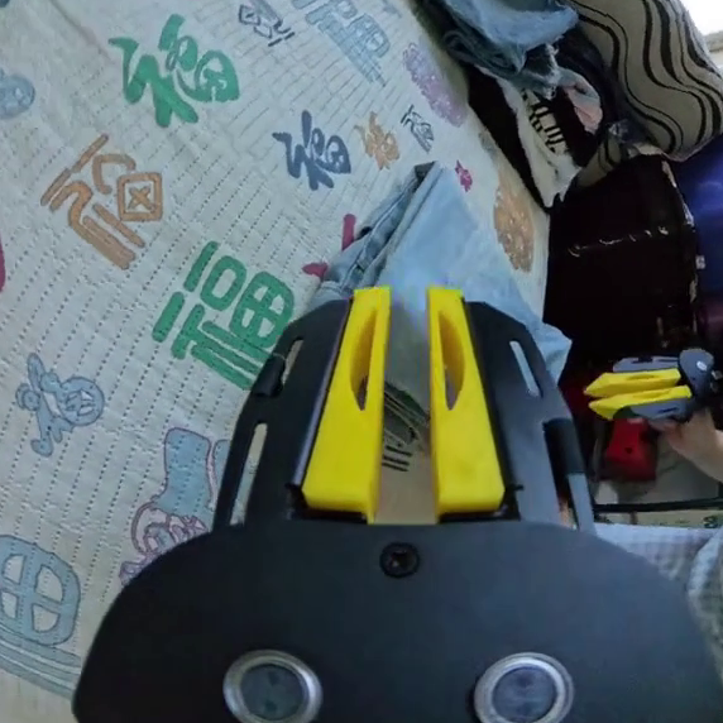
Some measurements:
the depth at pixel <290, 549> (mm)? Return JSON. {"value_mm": 57}
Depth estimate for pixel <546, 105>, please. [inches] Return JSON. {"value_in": 18.6}
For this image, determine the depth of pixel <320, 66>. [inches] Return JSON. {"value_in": 10.1}
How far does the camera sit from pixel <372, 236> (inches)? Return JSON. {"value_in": 10.5}
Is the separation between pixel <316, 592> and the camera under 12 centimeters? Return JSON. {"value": true}
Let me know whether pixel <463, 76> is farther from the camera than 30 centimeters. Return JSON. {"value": true}
